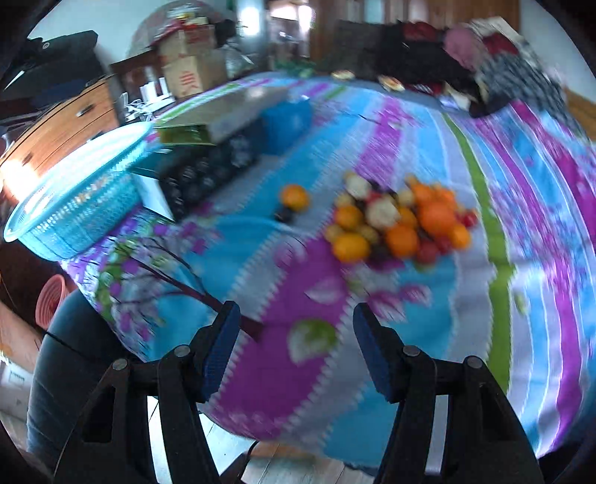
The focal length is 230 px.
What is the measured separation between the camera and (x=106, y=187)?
21.5cm

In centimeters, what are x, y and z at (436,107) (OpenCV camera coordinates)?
(62.1, -63.2, 75.1)

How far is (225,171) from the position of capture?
30.9 centimetres

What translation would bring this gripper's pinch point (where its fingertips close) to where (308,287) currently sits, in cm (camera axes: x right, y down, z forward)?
(0.9, 0.4, 9.7)

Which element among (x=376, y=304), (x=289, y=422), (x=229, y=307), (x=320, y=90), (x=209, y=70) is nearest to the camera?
(x=229, y=307)

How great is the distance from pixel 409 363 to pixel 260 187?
30.8 centimetres

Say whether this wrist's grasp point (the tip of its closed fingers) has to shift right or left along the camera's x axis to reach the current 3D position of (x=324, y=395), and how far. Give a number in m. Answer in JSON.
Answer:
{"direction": "right", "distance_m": 0.020}

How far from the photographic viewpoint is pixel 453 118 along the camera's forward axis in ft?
2.159

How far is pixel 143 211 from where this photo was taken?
28.5 centimetres

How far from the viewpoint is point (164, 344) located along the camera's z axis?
183mm

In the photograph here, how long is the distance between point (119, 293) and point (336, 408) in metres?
0.261

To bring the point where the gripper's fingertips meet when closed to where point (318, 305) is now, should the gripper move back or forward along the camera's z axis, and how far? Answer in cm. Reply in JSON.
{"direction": "forward", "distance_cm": 8.3}

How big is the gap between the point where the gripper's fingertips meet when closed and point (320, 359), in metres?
0.080

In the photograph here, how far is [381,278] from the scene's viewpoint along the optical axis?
234 mm

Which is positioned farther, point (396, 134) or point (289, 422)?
point (396, 134)

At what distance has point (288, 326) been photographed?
0.199 m

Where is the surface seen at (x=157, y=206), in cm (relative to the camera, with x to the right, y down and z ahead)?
(-19.1, -5.4, 26.4)

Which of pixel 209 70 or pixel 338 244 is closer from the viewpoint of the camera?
pixel 338 244

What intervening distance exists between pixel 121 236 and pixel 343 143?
43.6 centimetres

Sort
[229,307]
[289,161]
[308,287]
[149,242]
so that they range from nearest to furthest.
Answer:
[229,307] → [308,287] → [149,242] → [289,161]

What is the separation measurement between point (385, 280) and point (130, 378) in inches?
9.25

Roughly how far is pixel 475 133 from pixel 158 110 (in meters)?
1.743

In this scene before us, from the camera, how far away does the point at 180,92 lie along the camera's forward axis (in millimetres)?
1257

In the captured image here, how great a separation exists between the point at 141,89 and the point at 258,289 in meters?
1.783

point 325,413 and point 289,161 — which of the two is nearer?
point 325,413

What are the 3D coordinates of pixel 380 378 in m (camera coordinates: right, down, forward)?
(0.029, 0.047, 0.068)

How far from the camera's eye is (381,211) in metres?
0.247
